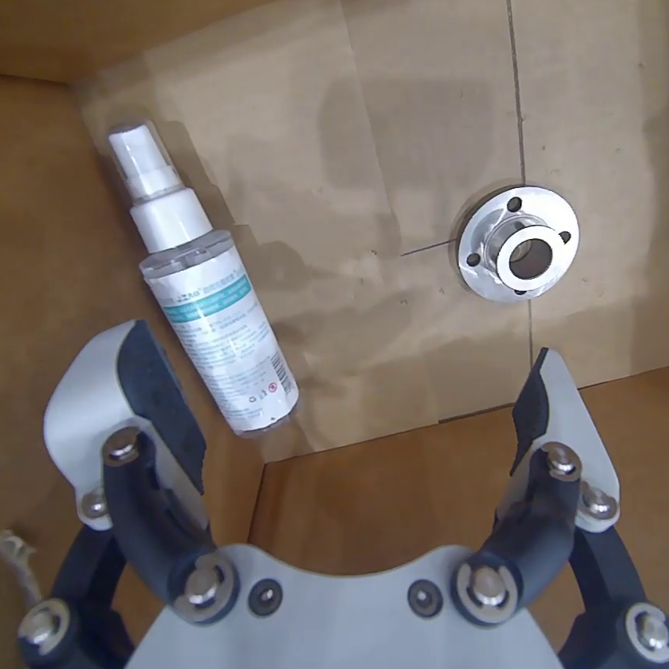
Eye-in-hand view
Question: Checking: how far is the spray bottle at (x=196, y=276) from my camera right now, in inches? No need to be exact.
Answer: 6

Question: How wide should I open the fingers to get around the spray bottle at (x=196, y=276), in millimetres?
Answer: 37

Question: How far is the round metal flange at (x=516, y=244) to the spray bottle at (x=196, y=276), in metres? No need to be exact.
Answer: 0.13

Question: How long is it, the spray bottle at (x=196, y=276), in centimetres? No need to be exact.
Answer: 14

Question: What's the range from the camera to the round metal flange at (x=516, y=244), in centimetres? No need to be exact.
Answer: 16

